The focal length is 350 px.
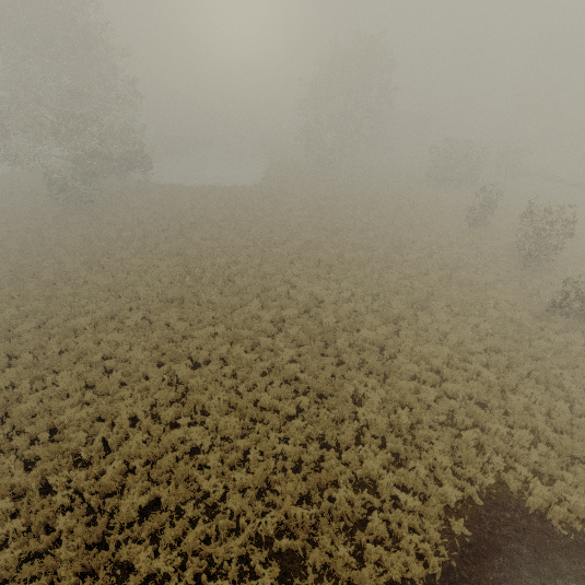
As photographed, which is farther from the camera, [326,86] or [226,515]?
[326,86]

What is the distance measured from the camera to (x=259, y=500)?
30.7 ft

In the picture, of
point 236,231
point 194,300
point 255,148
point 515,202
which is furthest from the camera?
point 255,148

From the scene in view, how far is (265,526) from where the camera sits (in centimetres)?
846

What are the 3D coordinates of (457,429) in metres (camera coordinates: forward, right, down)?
(11.59, 5.32, 4.44)

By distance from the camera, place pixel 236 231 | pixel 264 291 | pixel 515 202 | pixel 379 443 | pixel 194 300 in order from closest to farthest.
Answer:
pixel 379 443, pixel 194 300, pixel 264 291, pixel 236 231, pixel 515 202

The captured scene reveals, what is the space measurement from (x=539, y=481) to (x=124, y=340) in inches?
590

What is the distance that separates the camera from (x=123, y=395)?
39.7ft

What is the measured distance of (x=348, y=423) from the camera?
37.7 ft

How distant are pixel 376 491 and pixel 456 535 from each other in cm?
202

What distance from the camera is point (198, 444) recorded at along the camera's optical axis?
10.5 metres

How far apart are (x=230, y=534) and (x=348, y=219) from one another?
2388 cm

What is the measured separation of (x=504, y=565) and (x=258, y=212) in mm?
26127

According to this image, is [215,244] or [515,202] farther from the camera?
[515,202]

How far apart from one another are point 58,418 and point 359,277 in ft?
50.3

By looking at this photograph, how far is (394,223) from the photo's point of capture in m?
27.4

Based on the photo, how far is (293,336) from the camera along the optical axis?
15270 mm

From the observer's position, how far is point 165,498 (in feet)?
29.5

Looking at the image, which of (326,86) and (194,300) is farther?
(326,86)

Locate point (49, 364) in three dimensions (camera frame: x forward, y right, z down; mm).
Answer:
(13373, -9670, 2871)
